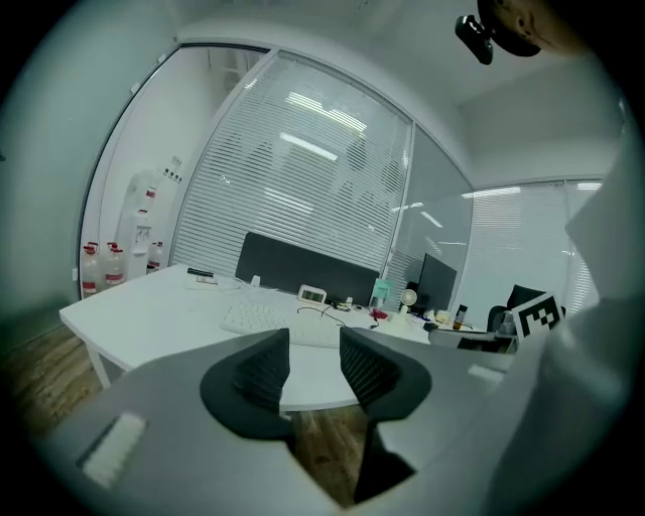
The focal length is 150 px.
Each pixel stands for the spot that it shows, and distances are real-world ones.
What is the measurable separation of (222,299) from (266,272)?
268 millimetres

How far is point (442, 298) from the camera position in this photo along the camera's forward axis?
3.558 feet

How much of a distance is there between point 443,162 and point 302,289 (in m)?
1.827

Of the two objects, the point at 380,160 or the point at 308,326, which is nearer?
the point at 308,326

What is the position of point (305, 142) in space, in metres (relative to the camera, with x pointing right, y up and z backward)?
(-0.084, 0.659, -0.758)

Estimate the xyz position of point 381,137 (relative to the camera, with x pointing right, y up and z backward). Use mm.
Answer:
(453, 885, -917)

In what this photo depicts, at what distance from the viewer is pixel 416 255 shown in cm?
109.7

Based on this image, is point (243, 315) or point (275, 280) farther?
point (275, 280)

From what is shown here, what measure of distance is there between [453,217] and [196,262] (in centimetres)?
213.7

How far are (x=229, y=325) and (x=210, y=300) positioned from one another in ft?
0.559

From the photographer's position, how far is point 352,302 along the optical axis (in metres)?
0.885

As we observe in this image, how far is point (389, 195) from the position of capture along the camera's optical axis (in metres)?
0.973

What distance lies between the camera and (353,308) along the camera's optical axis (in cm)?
85.8

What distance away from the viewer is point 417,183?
1.050m

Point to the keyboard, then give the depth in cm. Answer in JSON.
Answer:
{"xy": [267, 320], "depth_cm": 41.0}

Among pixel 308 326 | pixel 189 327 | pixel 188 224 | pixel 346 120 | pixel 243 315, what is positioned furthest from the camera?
pixel 346 120

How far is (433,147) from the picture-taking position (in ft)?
3.635

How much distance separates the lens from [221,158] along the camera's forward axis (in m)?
0.626
